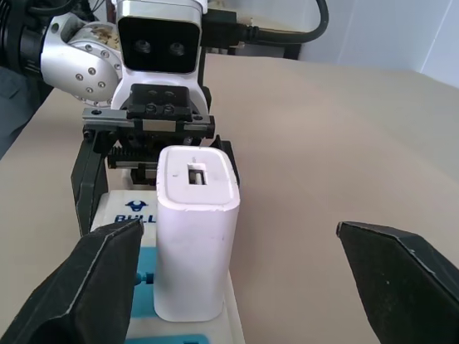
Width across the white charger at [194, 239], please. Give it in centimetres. Around 2.2 cm
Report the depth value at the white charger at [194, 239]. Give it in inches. Around 3.6 in
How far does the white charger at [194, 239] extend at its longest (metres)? Around 0.058 m
